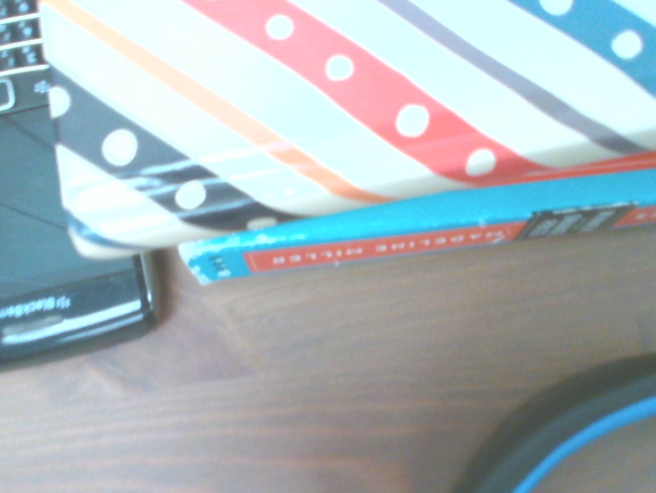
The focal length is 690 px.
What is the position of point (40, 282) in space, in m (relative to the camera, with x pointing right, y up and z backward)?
(-0.071, -0.009, -0.171)

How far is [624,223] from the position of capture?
0.548ft

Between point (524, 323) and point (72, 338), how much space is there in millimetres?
118

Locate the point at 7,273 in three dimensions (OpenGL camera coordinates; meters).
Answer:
(-0.079, -0.007, -0.171)

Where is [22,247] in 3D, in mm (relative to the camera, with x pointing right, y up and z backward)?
(-76, 0, -171)

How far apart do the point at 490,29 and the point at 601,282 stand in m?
0.102

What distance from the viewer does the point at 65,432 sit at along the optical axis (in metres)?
0.191

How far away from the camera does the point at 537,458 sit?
0.164 m

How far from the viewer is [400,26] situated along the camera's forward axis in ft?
0.372

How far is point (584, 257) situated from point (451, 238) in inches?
2.04

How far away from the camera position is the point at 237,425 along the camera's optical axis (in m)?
0.190

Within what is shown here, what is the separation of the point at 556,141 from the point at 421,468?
0.109 metres

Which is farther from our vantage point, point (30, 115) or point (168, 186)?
point (30, 115)

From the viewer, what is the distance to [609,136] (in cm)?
11.2

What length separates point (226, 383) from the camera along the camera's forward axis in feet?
0.628

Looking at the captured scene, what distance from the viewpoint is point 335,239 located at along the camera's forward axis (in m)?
0.151

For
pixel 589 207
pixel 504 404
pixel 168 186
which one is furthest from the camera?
pixel 504 404

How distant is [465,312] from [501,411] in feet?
0.092

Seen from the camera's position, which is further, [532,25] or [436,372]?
[436,372]

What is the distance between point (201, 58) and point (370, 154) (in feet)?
0.104

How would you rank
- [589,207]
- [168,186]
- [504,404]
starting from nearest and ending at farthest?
[168,186]
[589,207]
[504,404]

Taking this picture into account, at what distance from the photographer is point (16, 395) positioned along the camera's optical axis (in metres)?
0.192

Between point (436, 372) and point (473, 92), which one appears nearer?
point (473, 92)
